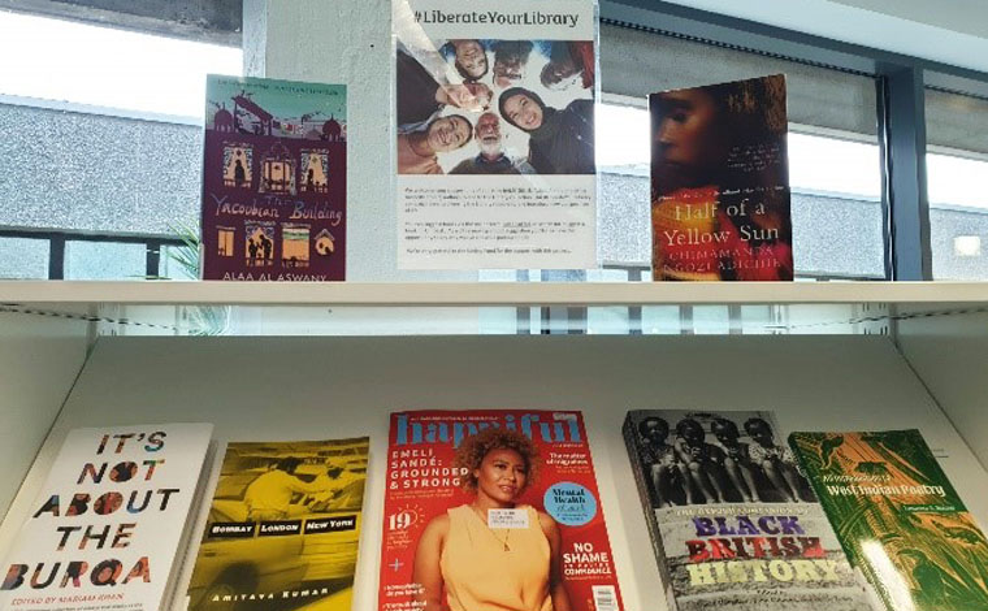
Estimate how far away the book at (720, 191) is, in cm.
97.2
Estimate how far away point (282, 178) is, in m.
0.925
